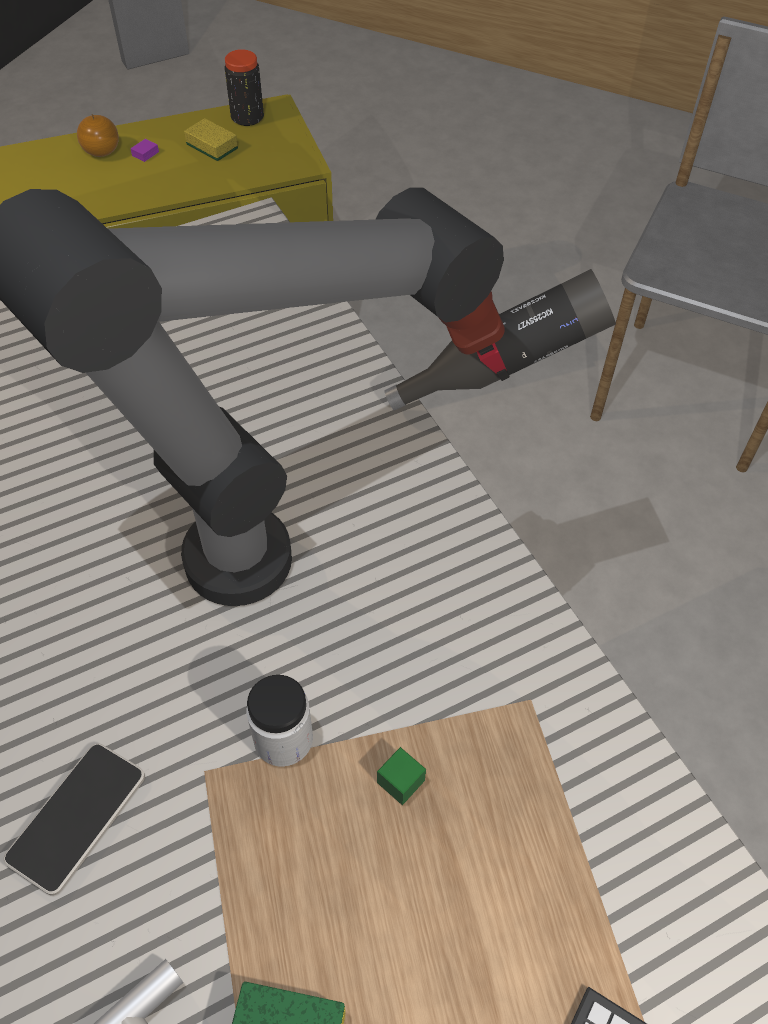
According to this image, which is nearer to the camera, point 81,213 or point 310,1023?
point 81,213

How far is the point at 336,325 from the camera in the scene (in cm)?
139.4

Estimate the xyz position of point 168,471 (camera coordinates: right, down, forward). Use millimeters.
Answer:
(-221, -42, 995)

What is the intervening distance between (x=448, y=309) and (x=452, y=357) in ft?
0.816

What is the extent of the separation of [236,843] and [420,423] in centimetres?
58.5

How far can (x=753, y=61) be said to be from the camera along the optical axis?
2053 millimetres

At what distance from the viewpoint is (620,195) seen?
305.0cm

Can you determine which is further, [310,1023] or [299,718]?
[299,718]

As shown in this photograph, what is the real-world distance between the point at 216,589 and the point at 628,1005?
0.586 meters

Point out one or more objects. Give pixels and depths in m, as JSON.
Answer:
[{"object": "block", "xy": [401, 776], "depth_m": 0.964}, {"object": "bottle", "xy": [520, 341], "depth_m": 1.202}]

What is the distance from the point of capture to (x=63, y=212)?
0.710 metres

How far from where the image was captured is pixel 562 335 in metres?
1.199

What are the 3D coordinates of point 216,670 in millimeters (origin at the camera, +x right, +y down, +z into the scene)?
(-185, 175, 1070)

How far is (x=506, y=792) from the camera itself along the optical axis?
0.991 m

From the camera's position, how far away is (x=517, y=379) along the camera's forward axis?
8.458 feet

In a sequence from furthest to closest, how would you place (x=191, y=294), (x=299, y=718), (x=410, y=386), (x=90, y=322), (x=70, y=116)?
1. (x=70, y=116)
2. (x=410, y=386)
3. (x=299, y=718)
4. (x=191, y=294)
5. (x=90, y=322)

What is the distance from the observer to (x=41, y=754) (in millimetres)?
1012

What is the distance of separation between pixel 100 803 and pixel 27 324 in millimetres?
509
